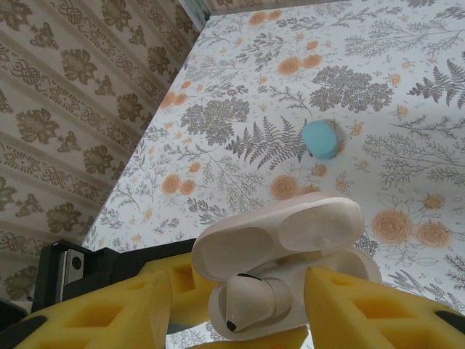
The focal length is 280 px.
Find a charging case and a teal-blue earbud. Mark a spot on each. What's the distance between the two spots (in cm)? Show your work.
Charging case: pixel (280, 255), depth ≈ 9.7 cm
Teal-blue earbud: pixel (320, 139), depth ≈ 39.7 cm
Offset across the image ≈ 12.9 cm
Depth offset = 39.7 - 9.7 = 30.0 cm
Total distance = √(offset across the image² + depth offset²) = √(12.9² + 30.0²) = 32.7 cm
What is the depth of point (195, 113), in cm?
57.5
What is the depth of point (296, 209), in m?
0.092
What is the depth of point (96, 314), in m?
0.072
